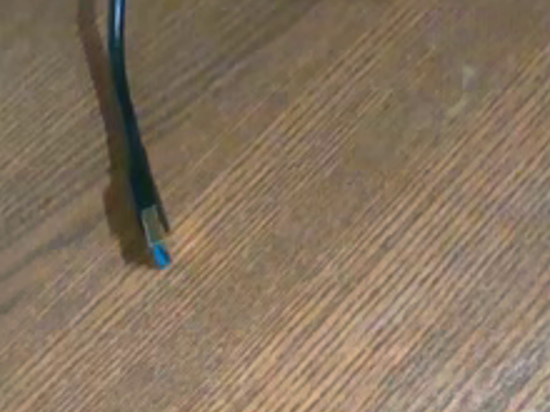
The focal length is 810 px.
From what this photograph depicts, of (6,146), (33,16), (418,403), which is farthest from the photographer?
(33,16)

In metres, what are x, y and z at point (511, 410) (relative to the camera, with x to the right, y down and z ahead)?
(0.056, 0.050, 0.208)

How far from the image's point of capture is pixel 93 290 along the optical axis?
23.6 cm

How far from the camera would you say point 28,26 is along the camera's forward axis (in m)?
0.31

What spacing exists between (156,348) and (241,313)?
26 mm

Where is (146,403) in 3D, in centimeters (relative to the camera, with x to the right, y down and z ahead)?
(-3.5, 5.3, 21.4)

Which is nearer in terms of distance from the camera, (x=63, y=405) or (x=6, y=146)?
(x=63, y=405)

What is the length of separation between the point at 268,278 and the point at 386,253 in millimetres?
33

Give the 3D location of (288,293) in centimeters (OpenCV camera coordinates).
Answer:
(0.3, 2.5, 23.1)

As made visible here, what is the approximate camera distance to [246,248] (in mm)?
241

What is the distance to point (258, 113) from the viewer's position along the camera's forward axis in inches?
10.64

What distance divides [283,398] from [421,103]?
10.5 centimetres

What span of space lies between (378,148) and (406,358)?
0.226ft

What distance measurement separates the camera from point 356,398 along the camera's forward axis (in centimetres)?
21.2

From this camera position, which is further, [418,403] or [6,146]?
[6,146]

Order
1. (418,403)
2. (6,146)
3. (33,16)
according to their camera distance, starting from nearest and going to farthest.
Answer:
(418,403) < (6,146) < (33,16)

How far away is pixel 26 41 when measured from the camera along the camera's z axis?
0.30m

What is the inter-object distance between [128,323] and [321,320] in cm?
5.4

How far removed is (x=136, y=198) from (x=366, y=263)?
7.0cm

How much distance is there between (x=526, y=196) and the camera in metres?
0.24

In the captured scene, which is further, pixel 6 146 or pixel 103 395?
pixel 6 146

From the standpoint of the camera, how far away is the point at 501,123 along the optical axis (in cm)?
25.9

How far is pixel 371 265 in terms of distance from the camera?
23.4 cm
